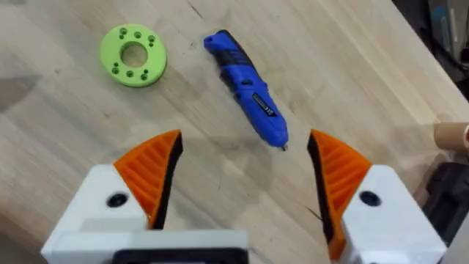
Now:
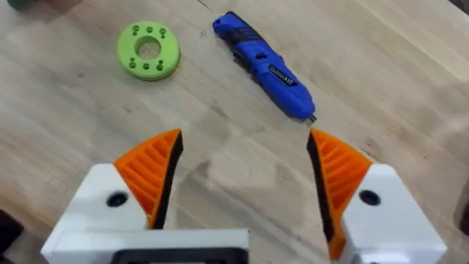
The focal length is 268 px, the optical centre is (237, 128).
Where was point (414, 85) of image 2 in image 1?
[379, 123]
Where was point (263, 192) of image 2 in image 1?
[228, 207]
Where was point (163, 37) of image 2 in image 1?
[151, 45]
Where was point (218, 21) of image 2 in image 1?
[210, 39]
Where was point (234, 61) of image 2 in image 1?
[220, 78]
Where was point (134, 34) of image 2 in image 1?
[121, 38]
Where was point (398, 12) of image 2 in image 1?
[381, 50]
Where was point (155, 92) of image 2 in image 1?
[136, 99]
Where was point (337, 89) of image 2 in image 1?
[311, 118]
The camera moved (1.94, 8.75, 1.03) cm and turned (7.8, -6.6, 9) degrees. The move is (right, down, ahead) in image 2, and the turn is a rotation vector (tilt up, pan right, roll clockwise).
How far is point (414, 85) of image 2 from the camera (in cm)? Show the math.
Match in image 1: (379, 123)
Lens distortion: small
Corrected for the turn = (379, 123) rotated by (-7.8, 6.6, -9) degrees = (422, 134)
Disparity in y = 134 - 85 = 49 px
Pixels from centre = 134 - 128 = 6 px
Depth = (focal length * move down - pixels from centre * move ahead) / disparity = (268 * 8.75 - 6 * 1.03) / 49 = (2345 - 6.18) / 49 = 2338.82 / 49 = 47.7 cm
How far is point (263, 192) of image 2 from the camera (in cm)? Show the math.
Match in image 1: (228, 207)
Lens distortion: small
Corrected for the turn = (228, 207) rotated by (-7.8, 6.6, -9) degrees = (275, 247)
Disparity in y = 247 - 192 = 55 px
Pixels from centre = 247 - 128 = 119 px
Depth = (focal length * move down - pixels from centre * move ahead) / disparity = (268 * 8.75 - 119 * 1.03) / 55 = (2345 - 122.57) / 55 = 2222.43 / 55 = 40.4 cm
